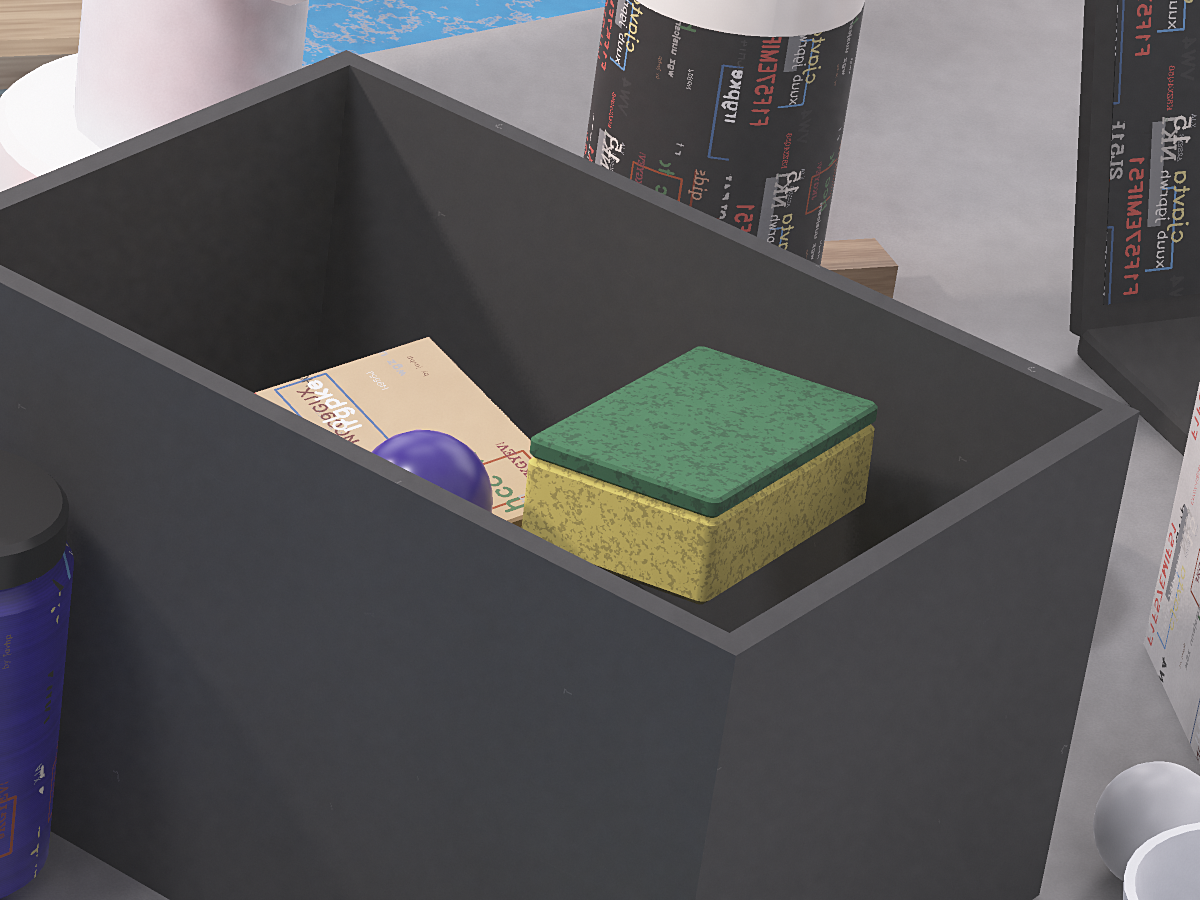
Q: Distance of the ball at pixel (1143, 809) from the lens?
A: about 1.49 meters
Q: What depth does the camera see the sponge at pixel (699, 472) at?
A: about 1.38 meters
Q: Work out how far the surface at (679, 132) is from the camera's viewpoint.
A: about 1.67 meters
